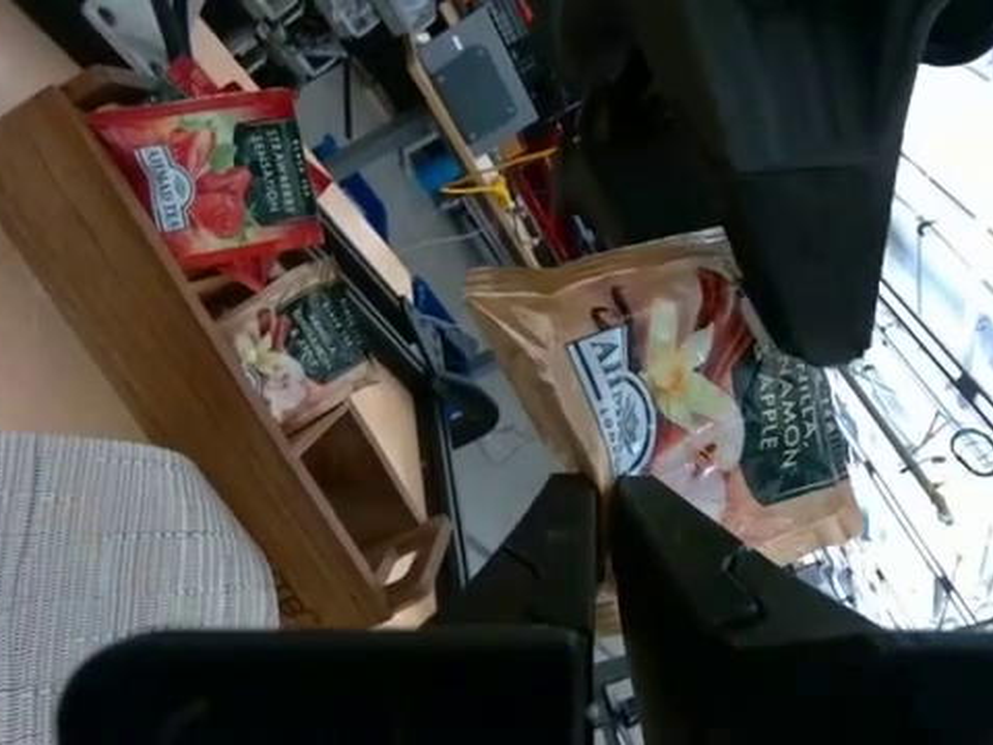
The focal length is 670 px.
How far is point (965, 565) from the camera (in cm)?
378.5
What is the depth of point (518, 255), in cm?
236.9
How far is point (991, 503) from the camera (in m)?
3.669
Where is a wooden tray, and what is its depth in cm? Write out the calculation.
Position in the image: (309, 485)
Edges: (30, 101), (392, 613)
Span in pixels = √((392 - 30)² + (613 - 101)²) = 627 px
True span ≈ 23.9 cm
Distance = focal length · true span / span in pixels = 670 · 23.9 / 627 = 25.5 cm
